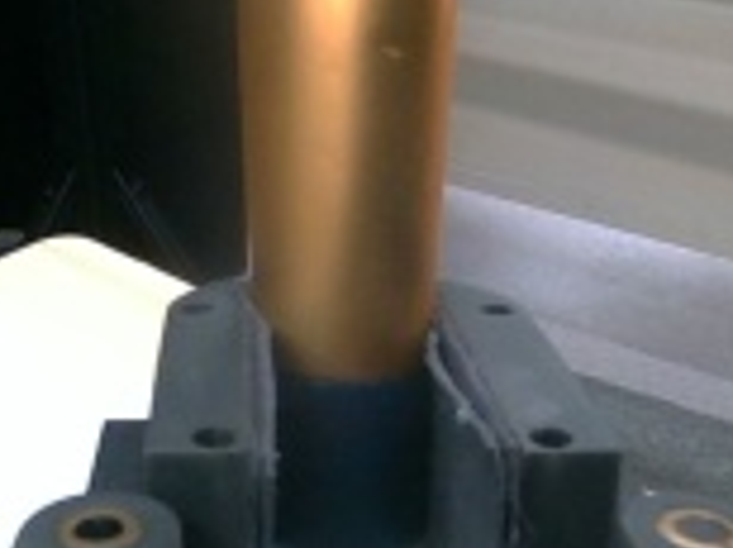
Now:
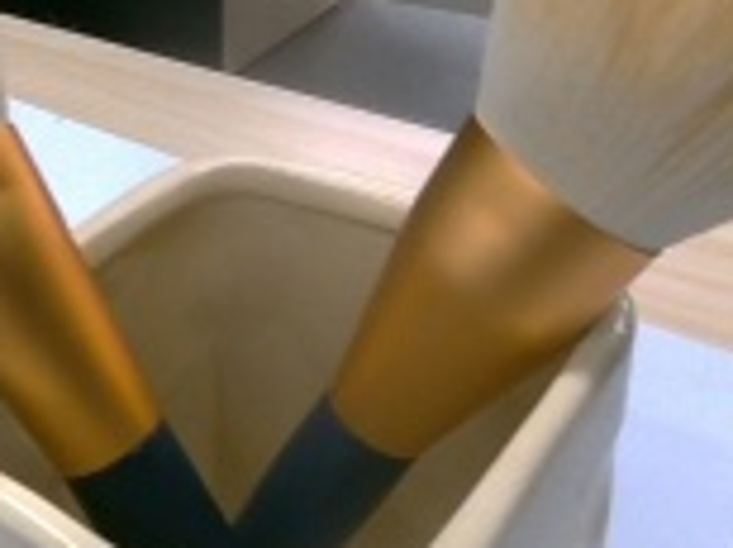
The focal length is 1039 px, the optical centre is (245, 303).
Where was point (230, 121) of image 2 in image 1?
hidden
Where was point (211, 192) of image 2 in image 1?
out of view
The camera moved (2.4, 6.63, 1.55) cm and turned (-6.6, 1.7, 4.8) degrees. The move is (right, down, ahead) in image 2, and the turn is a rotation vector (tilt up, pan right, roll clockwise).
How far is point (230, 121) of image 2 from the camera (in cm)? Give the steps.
Match in image 1: hidden, so can't triangulate
Depth by eye ~ 46.2 cm
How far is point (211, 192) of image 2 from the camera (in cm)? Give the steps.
Match in image 1: out of view, so can't triangulate
Depth by eye ~ 17.4 cm
